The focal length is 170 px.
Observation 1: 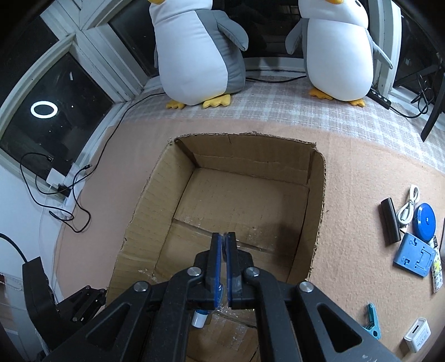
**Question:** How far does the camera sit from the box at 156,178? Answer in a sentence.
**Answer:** The estimated depth of the box at 156,178 from the camera is 18.7 cm.

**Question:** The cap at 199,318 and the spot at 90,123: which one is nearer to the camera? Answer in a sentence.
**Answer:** Comparing how far the cap at 199,318 and the spot at 90,123 are from the camera, the nearer is the cap at 199,318.

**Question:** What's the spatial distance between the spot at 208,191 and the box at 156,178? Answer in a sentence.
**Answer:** Measured in 3D, the distance from the spot at 208,191 to the box at 156,178 is 6.7 cm.

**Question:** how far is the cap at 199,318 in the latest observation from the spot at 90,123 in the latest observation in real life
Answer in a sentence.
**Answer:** The straight-line distance between the spot at 90,123 in the latest observation and the cap at 199,318 in the latest observation is 63.8 cm.

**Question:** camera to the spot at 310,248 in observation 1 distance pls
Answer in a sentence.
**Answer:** The camera is separated from the spot at 310,248 in observation 1 by 11.0 cm.

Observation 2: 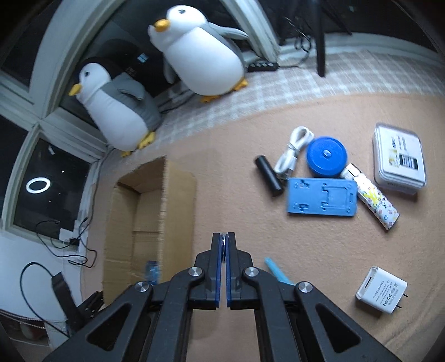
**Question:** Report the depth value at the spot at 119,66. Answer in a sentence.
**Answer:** The spot at 119,66 appears at a camera distance of 27.6 cm.

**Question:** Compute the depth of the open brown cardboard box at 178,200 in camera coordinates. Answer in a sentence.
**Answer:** From the lens, the open brown cardboard box at 178,200 is about 21.2 cm away.

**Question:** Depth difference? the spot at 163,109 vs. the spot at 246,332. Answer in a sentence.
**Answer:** The spot at 163,109 is farther from the camera than the spot at 246,332 by 27.0 cm.

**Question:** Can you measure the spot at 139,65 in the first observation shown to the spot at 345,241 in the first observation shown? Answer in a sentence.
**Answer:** Between the spot at 139,65 in the first observation shown and the spot at 345,241 in the first observation shown, the distance is 69.2 cm.

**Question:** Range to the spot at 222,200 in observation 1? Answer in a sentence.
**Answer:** The spot at 222,200 in observation 1 sits 20.5 cm from the camera.

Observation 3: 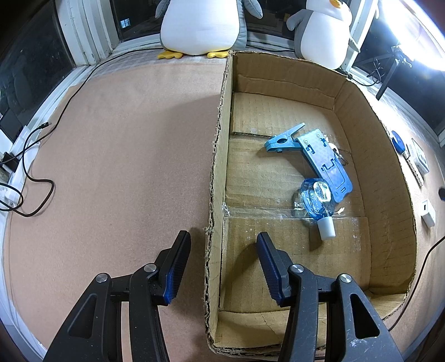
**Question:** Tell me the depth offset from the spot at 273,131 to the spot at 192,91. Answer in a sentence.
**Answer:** From the camera, the spot at 192,91 is more distant than the spot at 273,131 by 3.6 cm.

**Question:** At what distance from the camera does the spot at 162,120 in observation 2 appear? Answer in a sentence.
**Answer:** From the look of it, the spot at 162,120 in observation 2 is 40.5 cm from the camera.

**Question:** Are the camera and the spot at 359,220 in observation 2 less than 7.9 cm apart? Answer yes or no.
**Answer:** No.

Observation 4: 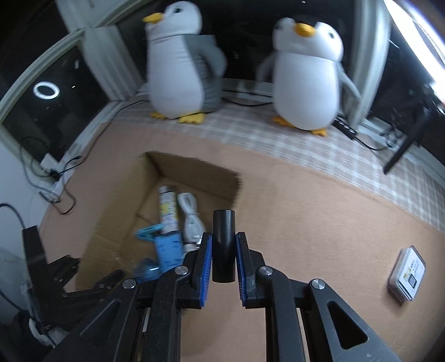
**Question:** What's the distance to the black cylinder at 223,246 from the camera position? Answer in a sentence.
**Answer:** The camera is separated from the black cylinder at 223,246 by 11.1 cm.

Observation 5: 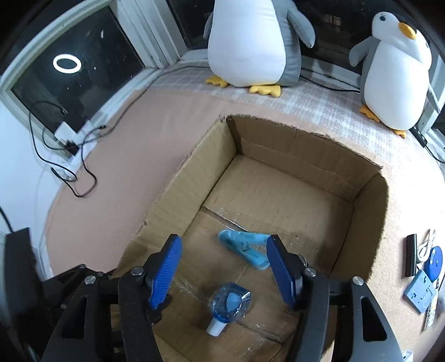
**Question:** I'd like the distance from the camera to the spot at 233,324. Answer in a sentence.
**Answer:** The estimated depth of the spot at 233,324 from the camera is 13.2 cm.

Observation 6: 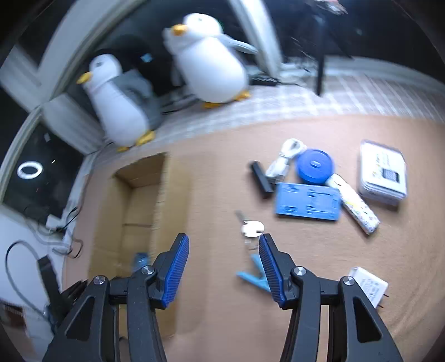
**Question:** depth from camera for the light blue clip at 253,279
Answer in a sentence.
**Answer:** Looking through the camera, the light blue clip at 253,279 is about 17.2 cm away.

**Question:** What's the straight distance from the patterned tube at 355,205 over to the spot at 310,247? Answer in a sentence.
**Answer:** The actual distance between the patterned tube at 355,205 and the spot at 310,247 is close to 7.4 cm.

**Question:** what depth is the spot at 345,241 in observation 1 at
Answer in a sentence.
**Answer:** The spot at 345,241 in observation 1 appears at a camera distance of 14.6 cm.

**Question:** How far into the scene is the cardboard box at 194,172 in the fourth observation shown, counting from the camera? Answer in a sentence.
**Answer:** The z-distance from the camera to the cardboard box at 194,172 in the fourth observation shown is 23.4 cm.

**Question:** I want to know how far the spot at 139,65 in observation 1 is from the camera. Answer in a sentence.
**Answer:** The spot at 139,65 in observation 1 has a depth from the camera of 40.9 cm.

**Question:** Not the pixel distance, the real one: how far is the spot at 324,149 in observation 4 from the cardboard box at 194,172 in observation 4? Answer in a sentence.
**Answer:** Between the spot at 324,149 in observation 4 and the cardboard box at 194,172 in observation 4, the distance is 22.9 cm.

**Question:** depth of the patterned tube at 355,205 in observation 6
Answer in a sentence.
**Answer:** Along the camera's viewing axis, the patterned tube at 355,205 in observation 6 is 15.5 cm out.

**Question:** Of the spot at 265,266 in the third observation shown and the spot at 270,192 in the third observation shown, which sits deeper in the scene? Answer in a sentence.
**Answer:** Between the spot at 265,266 in the third observation shown and the spot at 270,192 in the third observation shown, the greater distance from the camera belongs to the spot at 270,192 in the third observation shown.

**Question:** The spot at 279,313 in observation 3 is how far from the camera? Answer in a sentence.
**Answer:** The spot at 279,313 in observation 3 appears at a camera distance of 10.5 cm.

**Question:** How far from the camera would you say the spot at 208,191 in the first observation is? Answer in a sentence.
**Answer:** Measured from the camera, the spot at 208,191 in the first observation is 21.7 cm away.

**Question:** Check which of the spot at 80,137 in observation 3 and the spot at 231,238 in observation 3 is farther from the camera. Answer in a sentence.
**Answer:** Between the spot at 231,238 in observation 3 and the spot at 80,137 in observation 3, the one that lies farther from the camera is the spot at 80,137 in observation 3.

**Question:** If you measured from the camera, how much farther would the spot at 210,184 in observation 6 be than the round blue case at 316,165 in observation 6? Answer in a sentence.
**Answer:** The spot at 210,184 in observation 6 is farther from the camera than the round blue case at 316,165 in observation 6 by 6.9 cm.

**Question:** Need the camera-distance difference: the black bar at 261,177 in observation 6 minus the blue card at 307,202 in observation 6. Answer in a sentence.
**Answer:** Taking the blue card at 307,202 in observation 6 as the reference, the black bar at 261,177 in observation 6 is farther away by 3.3 cm.

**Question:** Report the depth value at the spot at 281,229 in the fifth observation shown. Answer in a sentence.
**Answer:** The spot at 281,229 in the fifth observation shown appears at a camera distance of 16.1 cm.

